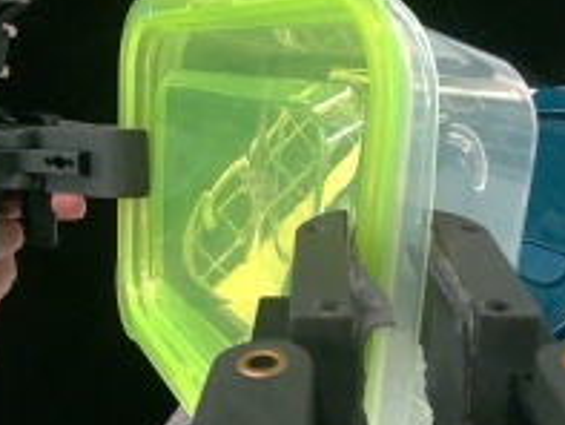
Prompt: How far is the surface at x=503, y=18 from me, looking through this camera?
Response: 148.5 centimeters

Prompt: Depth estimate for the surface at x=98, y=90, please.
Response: 116.7 centimeters

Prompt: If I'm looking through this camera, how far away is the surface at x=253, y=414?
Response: 6.0 centimeters

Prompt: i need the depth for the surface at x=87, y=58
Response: 113.9 centimeters

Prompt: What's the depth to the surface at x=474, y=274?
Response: 8.2 centimeters

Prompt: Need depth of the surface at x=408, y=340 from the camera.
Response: 9.7 centimeters

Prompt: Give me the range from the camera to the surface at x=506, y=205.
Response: 15.8 centimeters

